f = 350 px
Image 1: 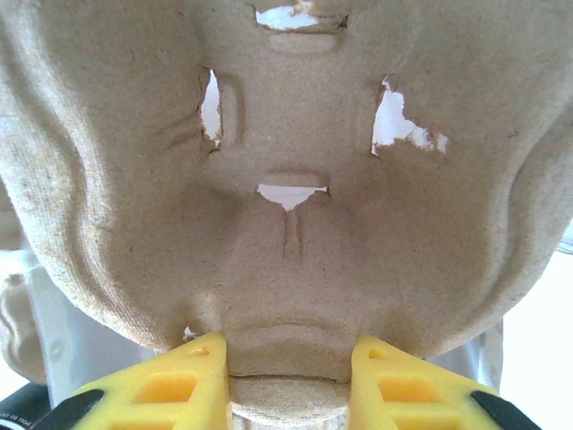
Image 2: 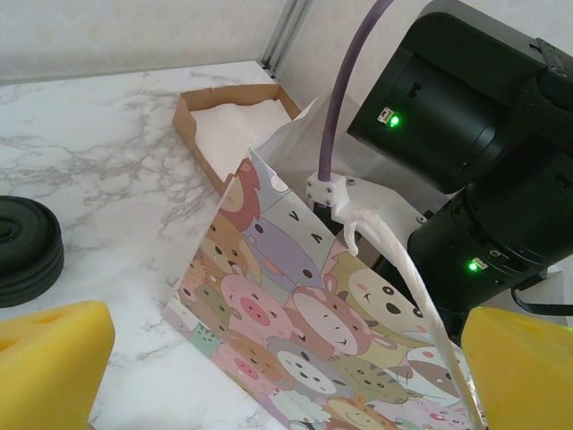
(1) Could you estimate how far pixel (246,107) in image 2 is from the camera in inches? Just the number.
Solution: 23.4
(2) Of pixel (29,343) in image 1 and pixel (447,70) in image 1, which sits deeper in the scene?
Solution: pixel (29,343) in image 1
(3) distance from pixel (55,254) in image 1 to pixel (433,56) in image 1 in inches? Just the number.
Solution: 3.7
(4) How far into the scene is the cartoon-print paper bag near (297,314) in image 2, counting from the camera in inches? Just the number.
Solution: 8.9
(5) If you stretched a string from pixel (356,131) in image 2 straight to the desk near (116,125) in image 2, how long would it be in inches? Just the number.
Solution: 16.7
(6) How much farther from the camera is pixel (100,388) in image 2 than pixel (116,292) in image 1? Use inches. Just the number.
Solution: 9.3
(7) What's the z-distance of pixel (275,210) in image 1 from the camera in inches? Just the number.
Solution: 4.5
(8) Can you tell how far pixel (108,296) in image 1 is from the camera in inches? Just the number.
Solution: 3.1
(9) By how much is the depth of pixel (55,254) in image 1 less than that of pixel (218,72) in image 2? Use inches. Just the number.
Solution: 23.0
